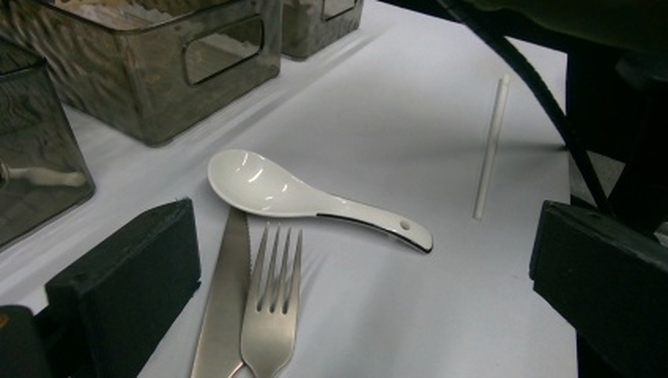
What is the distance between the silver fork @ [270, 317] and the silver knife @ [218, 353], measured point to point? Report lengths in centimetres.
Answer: 2.6 cm
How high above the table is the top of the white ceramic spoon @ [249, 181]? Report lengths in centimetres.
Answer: 2.1 cm
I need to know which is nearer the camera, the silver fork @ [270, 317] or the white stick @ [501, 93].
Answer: the silver fork
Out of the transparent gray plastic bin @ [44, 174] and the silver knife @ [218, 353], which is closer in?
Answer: the silver knife
